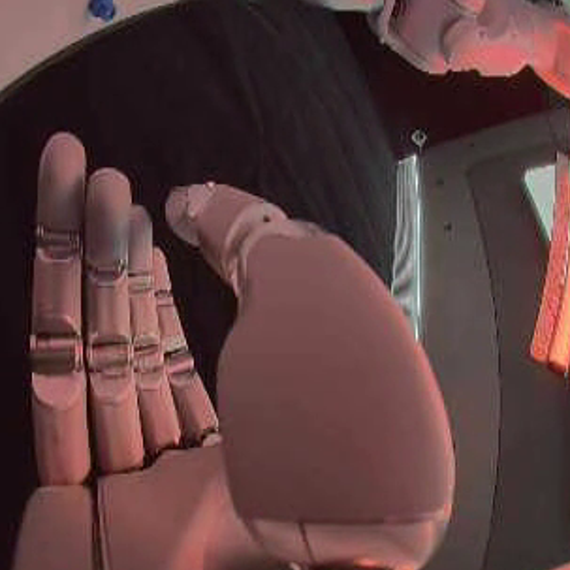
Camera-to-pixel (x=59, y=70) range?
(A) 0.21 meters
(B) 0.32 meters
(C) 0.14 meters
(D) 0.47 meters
(C) 0.14 meters
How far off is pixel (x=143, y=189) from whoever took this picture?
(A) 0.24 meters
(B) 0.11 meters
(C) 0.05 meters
(A) 0.24 meters
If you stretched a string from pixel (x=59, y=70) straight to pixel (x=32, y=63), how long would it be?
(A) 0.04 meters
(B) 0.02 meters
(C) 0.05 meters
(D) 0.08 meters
(A) 0.04 meters
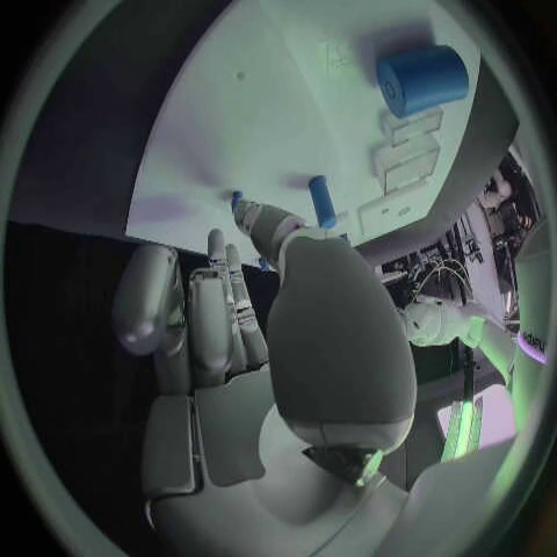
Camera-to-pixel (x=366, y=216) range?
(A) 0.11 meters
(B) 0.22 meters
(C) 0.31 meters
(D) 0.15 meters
(B) 0.22 meters
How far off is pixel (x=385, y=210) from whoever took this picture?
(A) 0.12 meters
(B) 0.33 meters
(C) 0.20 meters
(C) 0.20 meters
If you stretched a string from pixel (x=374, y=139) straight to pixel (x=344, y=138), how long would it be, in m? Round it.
0.03 meters
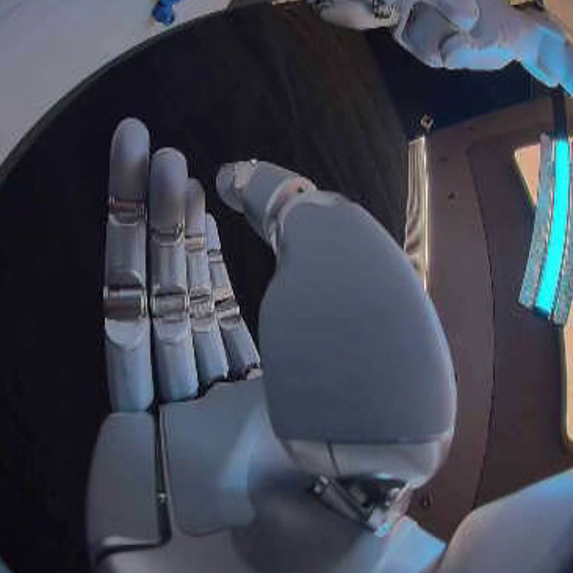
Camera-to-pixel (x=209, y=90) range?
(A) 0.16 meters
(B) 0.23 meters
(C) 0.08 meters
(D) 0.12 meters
(B) 0.23 meters
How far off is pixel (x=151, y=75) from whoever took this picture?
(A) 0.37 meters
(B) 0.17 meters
(B) 0.17 meters
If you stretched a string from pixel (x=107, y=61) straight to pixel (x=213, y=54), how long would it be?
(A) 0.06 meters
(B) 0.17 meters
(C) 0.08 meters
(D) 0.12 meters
(B) 0.17 meters
